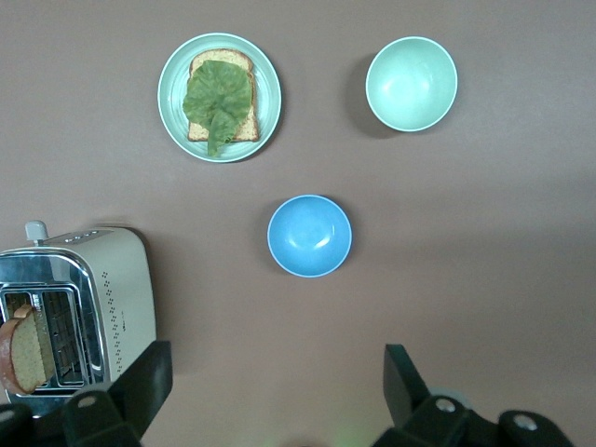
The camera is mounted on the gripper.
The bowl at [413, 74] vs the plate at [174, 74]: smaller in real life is the bowl.
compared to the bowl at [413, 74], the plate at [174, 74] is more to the left in this shot.
